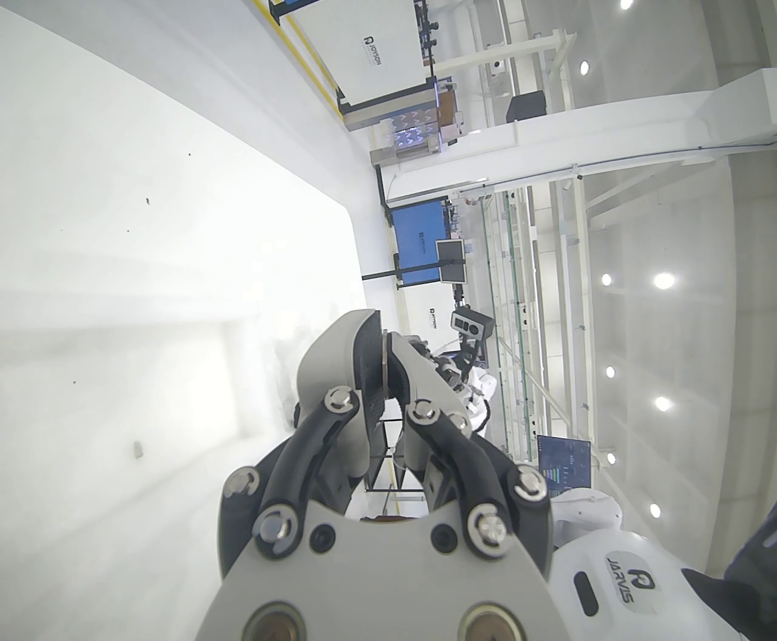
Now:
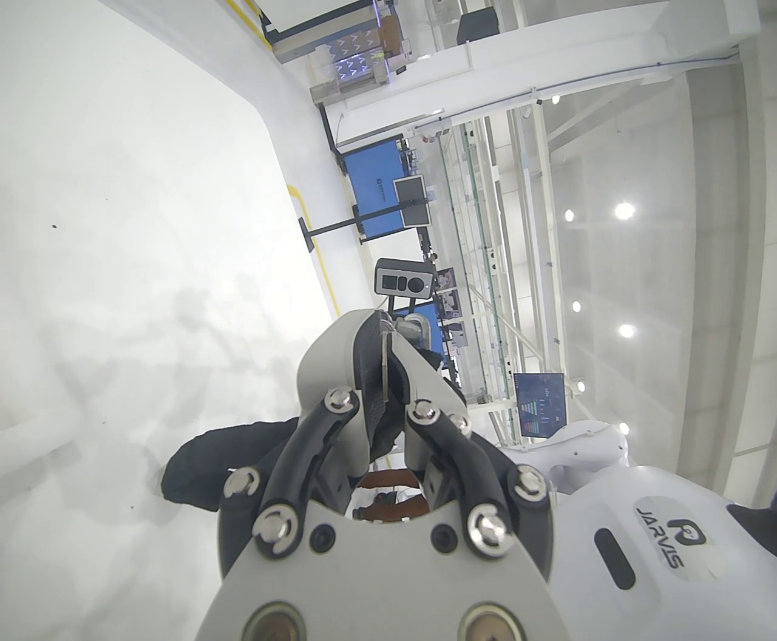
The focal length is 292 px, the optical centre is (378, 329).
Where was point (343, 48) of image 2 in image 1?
[404, 122]
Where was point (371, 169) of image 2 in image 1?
[415, 223]
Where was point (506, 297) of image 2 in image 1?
[536, 354]
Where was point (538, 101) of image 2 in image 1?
[578, 176]
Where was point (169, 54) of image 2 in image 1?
[301, 188]
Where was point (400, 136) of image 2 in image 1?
[446, 197]
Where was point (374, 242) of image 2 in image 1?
[410, 289]
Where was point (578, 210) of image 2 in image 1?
[615, 275]
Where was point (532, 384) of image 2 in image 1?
[557, 449]
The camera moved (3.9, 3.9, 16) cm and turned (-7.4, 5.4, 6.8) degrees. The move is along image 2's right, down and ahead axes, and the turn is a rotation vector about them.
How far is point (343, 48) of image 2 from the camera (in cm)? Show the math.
Same point in image 1: (404, 122)
Lens distortion: too large to triangulate
Estimated depth ≈ 284.8 cm
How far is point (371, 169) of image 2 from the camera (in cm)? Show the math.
Same point in image 1: (415, 223)
Lens distortion: small
Corrected for the turn = (415, 223) rotated by (7.4, -5.4, -6.8) degrees = (373, 177)
Parallax in y = 177 − 169 = 8 px, too small to triangulate
Estimated depth ≈ 377.8 cm
